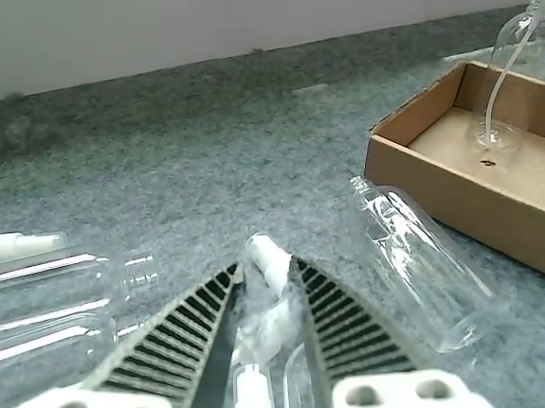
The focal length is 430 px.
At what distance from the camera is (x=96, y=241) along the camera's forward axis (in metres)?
0.268

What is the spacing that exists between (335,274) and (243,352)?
0.073 metres

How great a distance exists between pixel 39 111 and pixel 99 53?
79 millimetres

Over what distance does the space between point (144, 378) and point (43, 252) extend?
0.621ft

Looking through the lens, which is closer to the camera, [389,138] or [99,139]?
[389,138]

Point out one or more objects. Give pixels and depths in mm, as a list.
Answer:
- cardboard box (465,191): 252 mm

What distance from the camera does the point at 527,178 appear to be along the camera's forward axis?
30.9 cm

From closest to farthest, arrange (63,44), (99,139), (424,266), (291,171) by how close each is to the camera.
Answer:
(424,266), (291,171), (99,139), (63,44)

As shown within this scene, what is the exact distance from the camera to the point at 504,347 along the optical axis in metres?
0.217

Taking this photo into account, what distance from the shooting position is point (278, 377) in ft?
0.674

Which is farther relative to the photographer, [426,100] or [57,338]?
[426,100]

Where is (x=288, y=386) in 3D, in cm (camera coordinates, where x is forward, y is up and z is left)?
(20.2, -8.6, -0.8)

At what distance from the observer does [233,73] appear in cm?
43.3

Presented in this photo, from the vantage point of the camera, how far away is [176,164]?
0.326 metres

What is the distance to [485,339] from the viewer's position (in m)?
0.221

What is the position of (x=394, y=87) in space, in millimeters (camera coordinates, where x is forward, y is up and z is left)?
(411, 111, -116)

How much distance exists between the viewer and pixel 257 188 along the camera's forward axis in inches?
12.01

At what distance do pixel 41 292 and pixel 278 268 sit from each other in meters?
0.135
